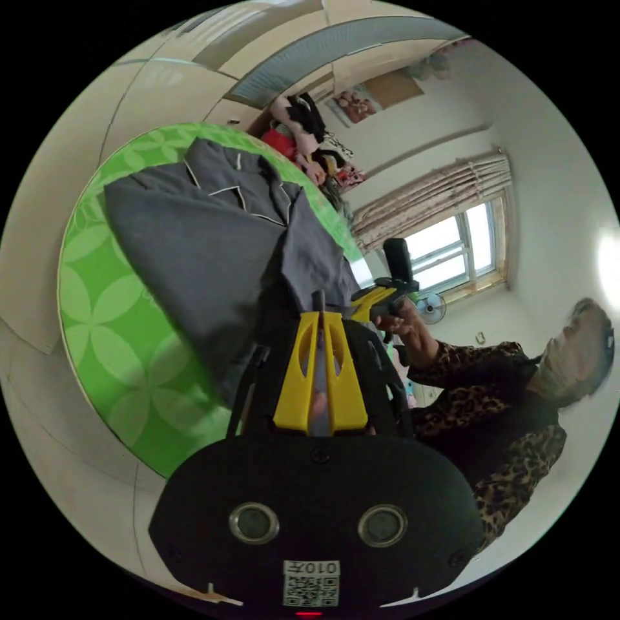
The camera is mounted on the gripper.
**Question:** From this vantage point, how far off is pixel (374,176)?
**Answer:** ~69.0 in

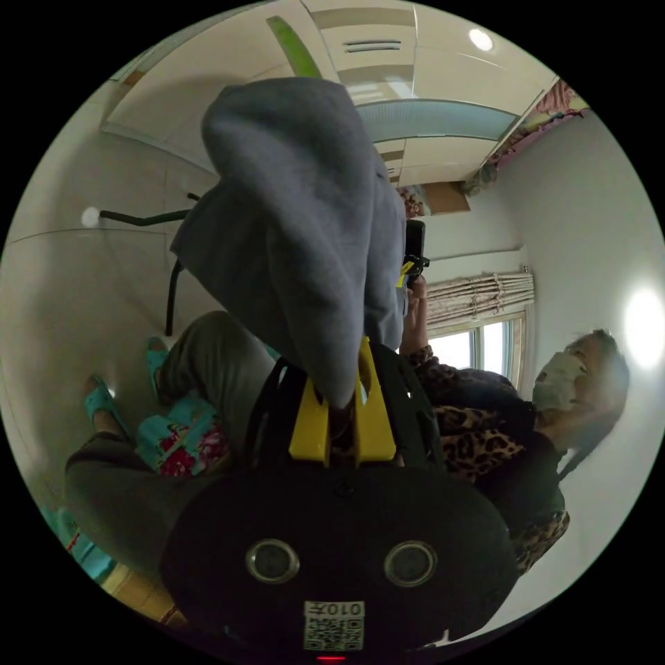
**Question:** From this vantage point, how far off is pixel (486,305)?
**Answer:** ~85.0 in

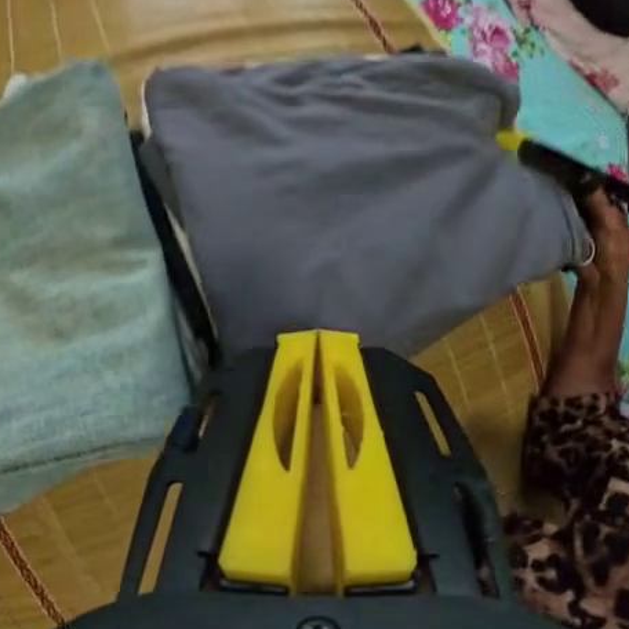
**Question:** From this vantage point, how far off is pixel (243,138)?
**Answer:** ~11.0 in

